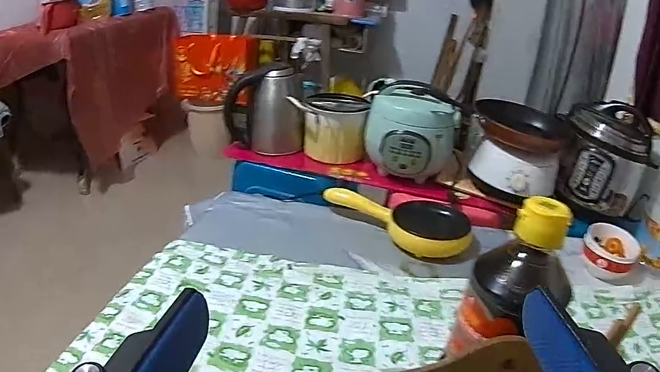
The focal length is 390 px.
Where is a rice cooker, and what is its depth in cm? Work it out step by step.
Position in the image: (413, 119)
Edge pixels: (400, 176), (421, 82)
Size in pixels = √((421 − 400)² + (176 − 82)²) = 96 px
Real size ≈ 23.5 cm
Depth = focal length × real size ÷ size in pixels = 390 × 23.5 ÷ 96 = 95.5 cm
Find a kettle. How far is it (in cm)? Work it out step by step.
Position in the image: (271, 131)
Edge pixels: (261, 67), (264, 155)
Size in pixels = √((264 − 261)² + (155 − 67)²) = 88 px
Real size ≈ 22.7 cm
Depth = focal length × real size ÷ size in pixels = 390 × 22.7 ÷ 88 = 100.6 cm
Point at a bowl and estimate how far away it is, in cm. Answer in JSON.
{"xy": [604, 263], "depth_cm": 61.1}
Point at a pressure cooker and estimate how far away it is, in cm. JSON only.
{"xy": [604, 165], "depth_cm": 80.7}
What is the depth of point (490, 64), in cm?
212.5
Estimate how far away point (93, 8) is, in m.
1.211
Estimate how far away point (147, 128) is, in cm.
184.8
